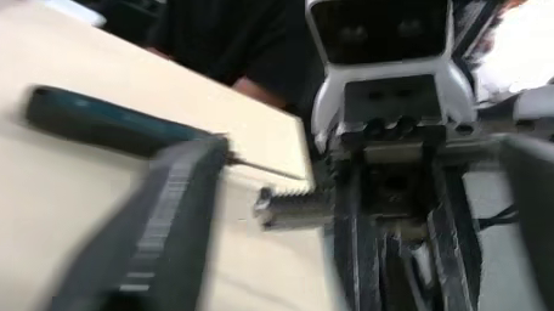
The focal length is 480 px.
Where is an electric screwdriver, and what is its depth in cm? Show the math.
Location: (119, 125)
Edges: (112, 148), (123, 106)
Span in pixels = √((123 - 112)² + (148 - 106)²) = 43 px
Actual span ≈ 3.7 cm
Depth = focal length · actual span / span in pixels = 480 · 3.7 / 43 = 41.3 cm
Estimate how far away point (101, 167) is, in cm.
39.3
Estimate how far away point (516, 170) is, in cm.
9.4
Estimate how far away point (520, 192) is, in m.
0.092
